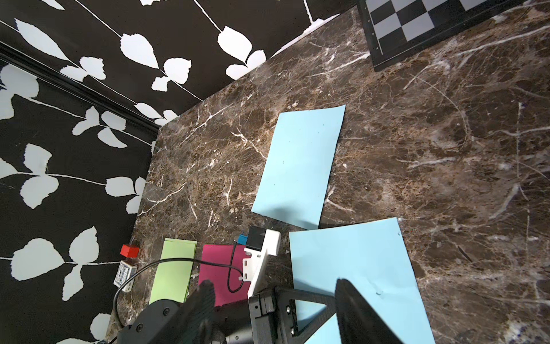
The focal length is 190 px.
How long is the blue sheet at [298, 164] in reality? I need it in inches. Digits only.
8

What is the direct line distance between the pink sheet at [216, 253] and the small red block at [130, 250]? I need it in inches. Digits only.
15

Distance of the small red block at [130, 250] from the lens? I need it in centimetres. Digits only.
60

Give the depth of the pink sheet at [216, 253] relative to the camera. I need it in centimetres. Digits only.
41

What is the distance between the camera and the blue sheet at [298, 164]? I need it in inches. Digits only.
14

